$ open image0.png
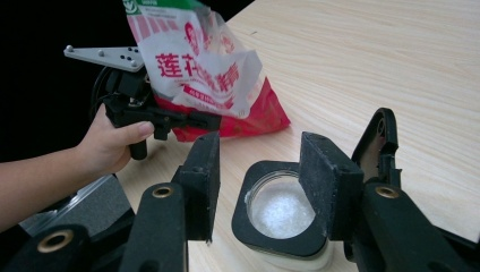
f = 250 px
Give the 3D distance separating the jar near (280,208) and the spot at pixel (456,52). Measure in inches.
Estimated: 12.7 inches.
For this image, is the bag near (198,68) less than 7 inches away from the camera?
No.
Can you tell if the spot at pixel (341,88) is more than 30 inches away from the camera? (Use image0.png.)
No.
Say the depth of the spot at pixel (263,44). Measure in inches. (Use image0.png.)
Maybe 18.8 inches.
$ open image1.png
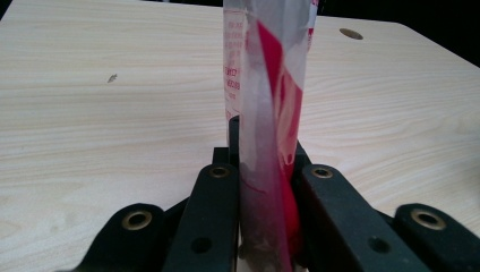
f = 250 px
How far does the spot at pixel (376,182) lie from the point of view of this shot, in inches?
Looks like 8.7 inches.
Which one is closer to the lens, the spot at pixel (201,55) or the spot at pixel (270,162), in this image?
It's the spot at pixel (270,162).
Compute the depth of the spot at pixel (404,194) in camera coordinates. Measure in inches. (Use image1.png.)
The camera is 8.6 inches from the spot at pixel (404,194).
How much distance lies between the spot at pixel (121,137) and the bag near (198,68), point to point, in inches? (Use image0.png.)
5.2 inches or so.
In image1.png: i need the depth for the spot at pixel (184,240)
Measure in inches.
That's 2.0 inches.
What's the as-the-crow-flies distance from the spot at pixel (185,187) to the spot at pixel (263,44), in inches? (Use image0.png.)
~17.8 inches
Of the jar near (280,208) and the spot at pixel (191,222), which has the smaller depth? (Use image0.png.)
I'd say the spot at pixel (191,222).
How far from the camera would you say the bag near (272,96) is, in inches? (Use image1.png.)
Estimated at 2.4 inches.
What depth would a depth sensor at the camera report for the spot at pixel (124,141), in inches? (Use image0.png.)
The depth is 11.4 inches.
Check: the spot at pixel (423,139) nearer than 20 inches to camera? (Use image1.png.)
Yes.
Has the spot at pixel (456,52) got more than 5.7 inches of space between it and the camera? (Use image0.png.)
Yes.
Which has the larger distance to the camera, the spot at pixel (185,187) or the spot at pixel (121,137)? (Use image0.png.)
Probably the spot at pixel (121,137).
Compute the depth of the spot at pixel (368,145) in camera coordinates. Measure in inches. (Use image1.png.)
It's 10.1 inches away.
